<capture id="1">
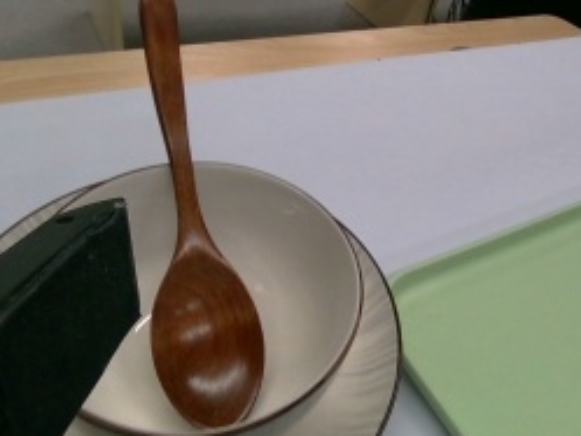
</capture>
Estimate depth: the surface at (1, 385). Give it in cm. The image puts the surface at (1, 385) at a depth of 5.9 centimeters.
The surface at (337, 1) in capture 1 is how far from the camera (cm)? Along the camera's viewing axis, the surface at (337, 1) in capture 1 is 239.3 centimeters out.
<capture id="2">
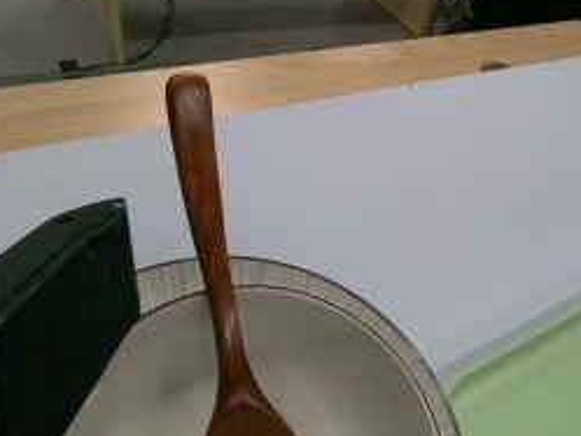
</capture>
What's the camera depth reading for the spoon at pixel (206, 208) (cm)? From the viewpoint of this photo, the spoon at pixel (206, 208) is 17.8 centimeters away.
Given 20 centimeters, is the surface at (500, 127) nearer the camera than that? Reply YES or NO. NO
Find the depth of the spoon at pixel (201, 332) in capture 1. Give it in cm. Seen from the camera, the spoon at pixel (201, 332) in capture 1 lies at a depth of 19.2 centimeters.
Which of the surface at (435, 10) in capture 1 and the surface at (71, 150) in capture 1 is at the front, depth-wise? Comparing the surface at (435, 10) in capture 1 and the surface at (71, 150) in capture 1, the smaller distance from the camera belongs to the surface at (71, 150) in capture 1.
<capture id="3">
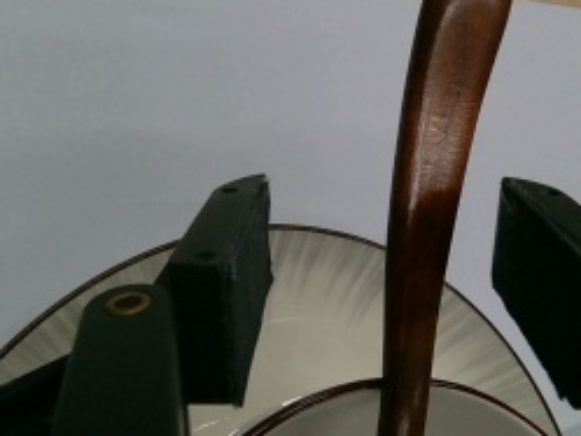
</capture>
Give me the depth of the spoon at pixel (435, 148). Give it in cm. Measured from the camera, the spoon at pixel (435, 148) is 8.6 centimeters away.
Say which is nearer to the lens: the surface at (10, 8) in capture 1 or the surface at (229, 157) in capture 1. Comparing how far the surface at (10, 8) in capture 1 and the surface at (229, 157) in capture 1 are from the camera, the nearer is the surface at (229, 157) in capture 1.
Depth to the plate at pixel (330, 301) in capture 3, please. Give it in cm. The plate at pixel (330, 301) in capture 3 has a depth from the camera of 16.6 centimeters.
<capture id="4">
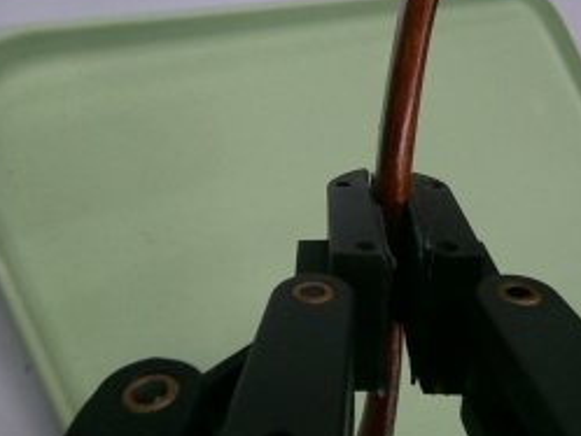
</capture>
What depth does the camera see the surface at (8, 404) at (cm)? The depth of the surface at (8, 404) is 14.1 centimeters.
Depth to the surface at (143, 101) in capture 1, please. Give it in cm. Measured from the camera, the surface at (143, 101) in capture 1 is 37.4 centimeters away.
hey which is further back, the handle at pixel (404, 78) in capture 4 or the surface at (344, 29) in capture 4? Of the handle at pixel (404, 78) in capture 4 and the surface at (344, 29) in capture 4, the more distant from the viewpoint is the surface at (344, 29) in capture 4.
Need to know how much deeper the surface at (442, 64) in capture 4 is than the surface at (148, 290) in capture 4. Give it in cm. The camera's distance to the surface at (442, 64) in capture 4 is greater than its distance to the surface at (148, 290) in capture 4 by 11.0 centimeters.
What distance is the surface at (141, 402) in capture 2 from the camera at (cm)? The surface at (141, 402) in capture 2 appears at a camera distance of 17.9 centimeters.
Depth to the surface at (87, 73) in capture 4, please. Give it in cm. The distance between the lens and the surface at (87, 73) in capture 4 is 17.2 centimeters.
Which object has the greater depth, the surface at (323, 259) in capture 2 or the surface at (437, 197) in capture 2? Of the surface at (323, 259) in capture 2 and the surface at (437, 197) in capture 2, the more distant from the viewpoint is the surface at (437, 197) in capture 2.
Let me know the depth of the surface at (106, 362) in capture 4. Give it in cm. The image puts the surface at (106, 362) in capture 4 at a depth of 15.4 centimeters.
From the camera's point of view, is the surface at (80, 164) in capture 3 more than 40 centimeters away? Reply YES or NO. NO
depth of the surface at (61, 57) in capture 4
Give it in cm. The estimated depth of the surface at (61, 57) in capture 4 from the camera is 16.7 centimeters.
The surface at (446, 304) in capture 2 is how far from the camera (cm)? From where the picture was taken, the surface at (446, 304) in capture 2 is about 28.2 centimeters away.
